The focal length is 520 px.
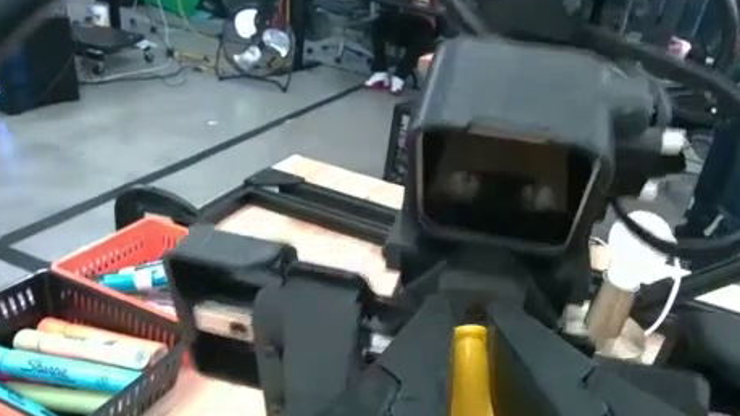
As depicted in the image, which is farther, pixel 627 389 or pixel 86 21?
pixel 86 21

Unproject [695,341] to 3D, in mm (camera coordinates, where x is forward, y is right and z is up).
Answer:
(124, 84, -34)

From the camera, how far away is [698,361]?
12.3 centimetres

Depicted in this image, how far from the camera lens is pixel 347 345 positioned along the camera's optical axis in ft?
0.45

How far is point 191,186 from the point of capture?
2648 millimetres

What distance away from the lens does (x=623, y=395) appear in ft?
0.20

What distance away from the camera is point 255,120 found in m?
3.62

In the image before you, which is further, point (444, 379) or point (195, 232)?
point (195, 232)

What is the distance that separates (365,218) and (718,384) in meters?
0.59

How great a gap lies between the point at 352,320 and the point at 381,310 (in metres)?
0.01

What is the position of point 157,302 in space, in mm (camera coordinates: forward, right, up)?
(467, -183, -82)

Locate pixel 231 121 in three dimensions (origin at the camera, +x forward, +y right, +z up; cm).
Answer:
(353.2, -89.0, 55.6)

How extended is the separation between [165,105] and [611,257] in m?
3.60

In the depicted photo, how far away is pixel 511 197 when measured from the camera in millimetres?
135

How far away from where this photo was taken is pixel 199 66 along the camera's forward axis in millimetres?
4308

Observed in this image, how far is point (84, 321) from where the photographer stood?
445 mm

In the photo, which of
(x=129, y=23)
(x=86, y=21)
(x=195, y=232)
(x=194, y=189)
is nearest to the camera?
(x=195, y=232)

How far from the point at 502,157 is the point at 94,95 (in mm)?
4026

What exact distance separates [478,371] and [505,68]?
75 mm

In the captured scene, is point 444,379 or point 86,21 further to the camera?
point 86,21

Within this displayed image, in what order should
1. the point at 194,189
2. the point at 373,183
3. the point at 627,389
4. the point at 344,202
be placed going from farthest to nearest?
the point at 194,189 → the point at 373,183 → the point at 344,202 → the point at 627,389

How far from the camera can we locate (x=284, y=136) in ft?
11.26

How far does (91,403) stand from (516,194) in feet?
1.18
